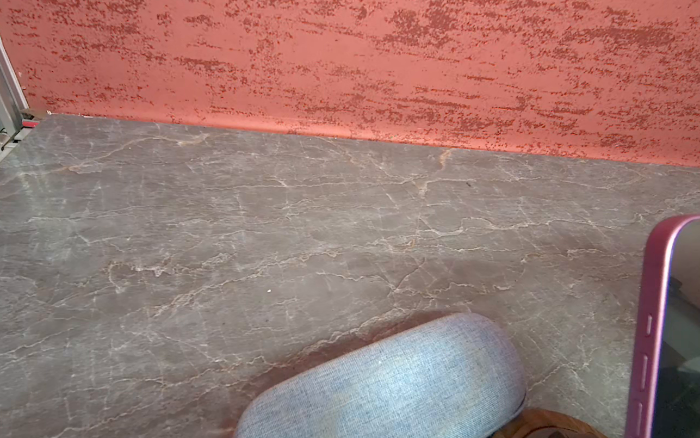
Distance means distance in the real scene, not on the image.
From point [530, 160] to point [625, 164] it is 13cm.
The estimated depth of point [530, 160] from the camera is 46cm.
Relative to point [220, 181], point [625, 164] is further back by 16cm.
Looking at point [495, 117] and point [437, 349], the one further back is point [495, 117].
